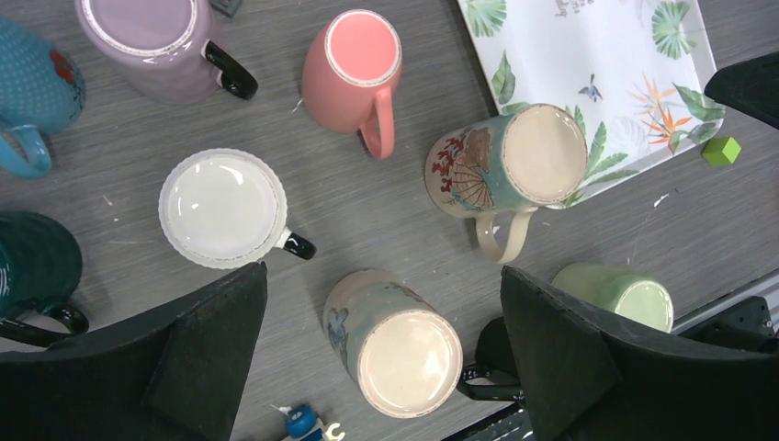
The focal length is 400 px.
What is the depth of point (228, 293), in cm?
11.4
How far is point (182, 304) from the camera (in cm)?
10.0
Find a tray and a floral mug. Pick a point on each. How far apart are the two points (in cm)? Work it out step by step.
Tray: pixel (609, 59), depth: about 46.0 cm
Floral mug: pixel (41, 82), depth: about 28.3 cm
Difference across the image: about 51.6 cm
Depth difference = 46.0 - 28.3 = 17.7 cm
Straight-line distance = sqrt(difference across the image^2 + depth difference^2) = sqrt(51.6^2 + 17.7^2) = 54.6 cm
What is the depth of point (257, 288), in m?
0.139
